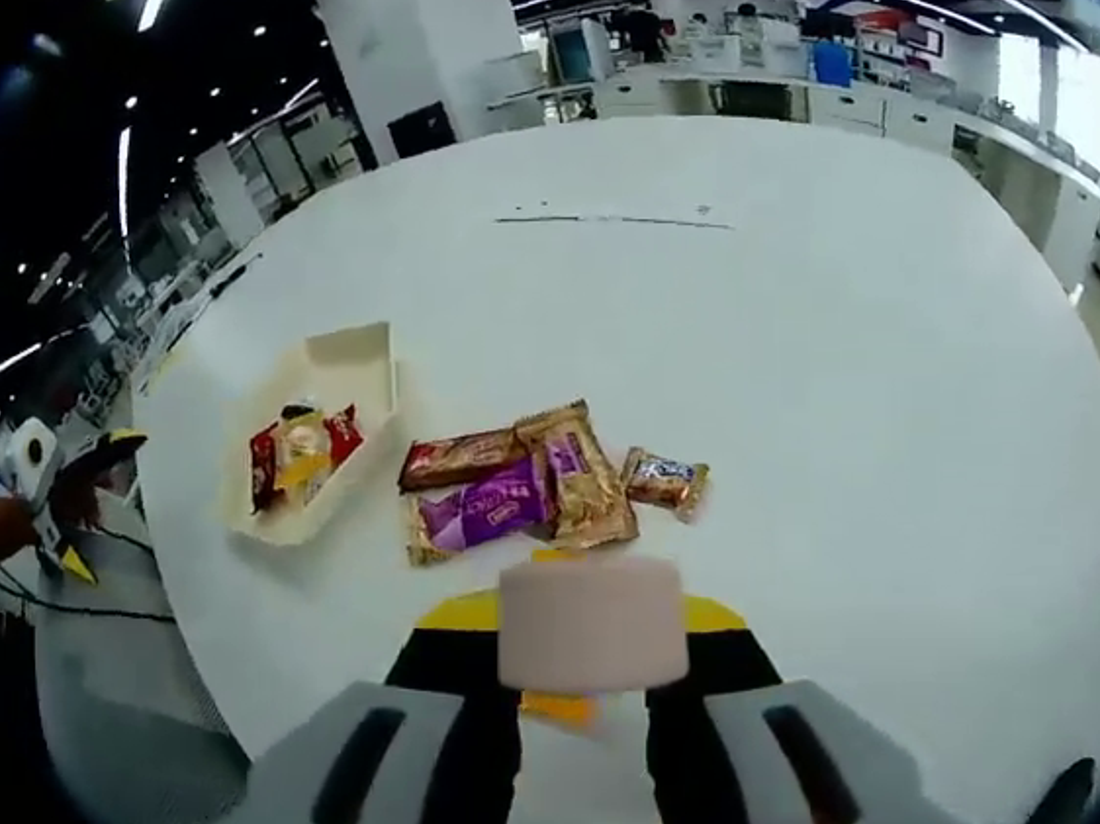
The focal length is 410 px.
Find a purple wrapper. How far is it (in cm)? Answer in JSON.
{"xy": [494, 507], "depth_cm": 19.6}
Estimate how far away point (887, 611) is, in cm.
13.2
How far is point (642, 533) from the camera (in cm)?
18.8
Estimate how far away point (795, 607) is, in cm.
14.8
